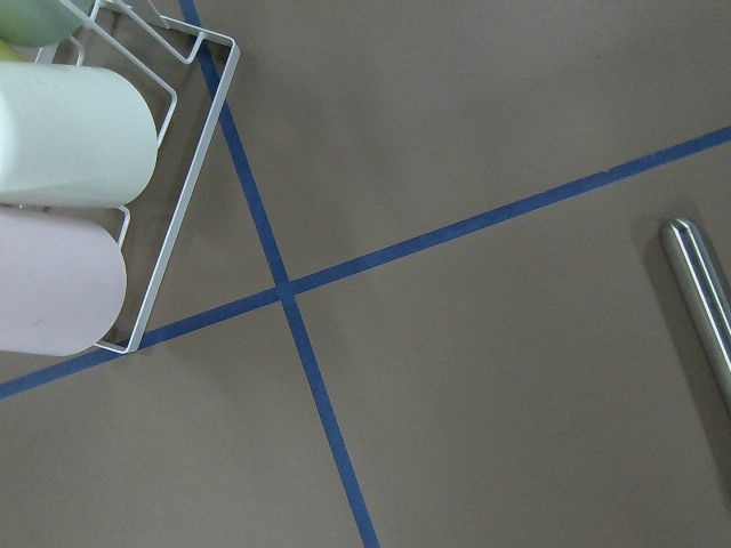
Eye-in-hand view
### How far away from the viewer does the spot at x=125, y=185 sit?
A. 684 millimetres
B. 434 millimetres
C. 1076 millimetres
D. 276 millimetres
D

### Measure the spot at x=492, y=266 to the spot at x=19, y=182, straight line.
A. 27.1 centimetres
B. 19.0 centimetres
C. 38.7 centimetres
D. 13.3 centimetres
A

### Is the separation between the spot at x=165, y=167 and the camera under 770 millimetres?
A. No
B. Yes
B

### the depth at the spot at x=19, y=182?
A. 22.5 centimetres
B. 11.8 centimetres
A

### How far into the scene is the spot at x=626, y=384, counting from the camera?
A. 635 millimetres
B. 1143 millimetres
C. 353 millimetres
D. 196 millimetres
C

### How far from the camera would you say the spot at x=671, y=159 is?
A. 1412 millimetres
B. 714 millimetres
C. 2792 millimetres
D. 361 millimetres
D

